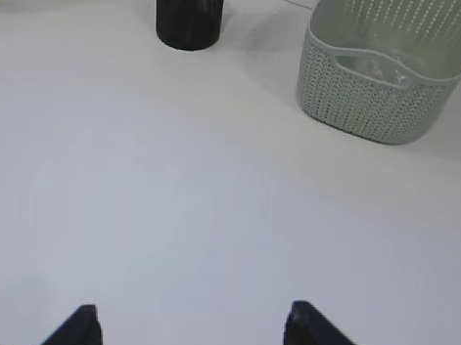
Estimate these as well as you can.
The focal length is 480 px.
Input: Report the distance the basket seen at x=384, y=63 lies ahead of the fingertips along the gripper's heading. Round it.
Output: 0.34 metres
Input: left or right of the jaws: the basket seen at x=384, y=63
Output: Right
